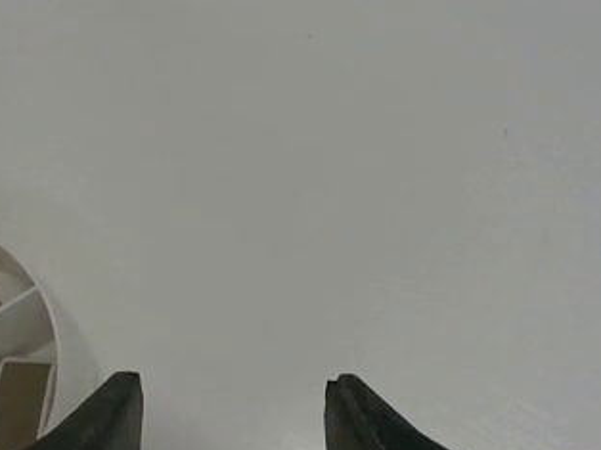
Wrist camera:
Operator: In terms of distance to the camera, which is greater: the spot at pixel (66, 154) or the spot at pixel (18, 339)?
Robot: The spot at pixel (66, 154).
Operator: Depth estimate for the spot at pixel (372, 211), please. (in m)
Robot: About 0.44 m.
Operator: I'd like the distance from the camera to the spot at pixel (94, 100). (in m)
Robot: About 0.46 m.
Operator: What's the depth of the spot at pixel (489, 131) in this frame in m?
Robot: About 0.46 m.
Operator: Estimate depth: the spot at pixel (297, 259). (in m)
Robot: About 0.43 m.
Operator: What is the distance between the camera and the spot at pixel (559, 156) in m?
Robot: About 0.45 m.
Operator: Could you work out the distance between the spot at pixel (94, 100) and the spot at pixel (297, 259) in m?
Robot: About 0.16 m.
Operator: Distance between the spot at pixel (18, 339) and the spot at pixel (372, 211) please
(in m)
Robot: About 0.21 m.
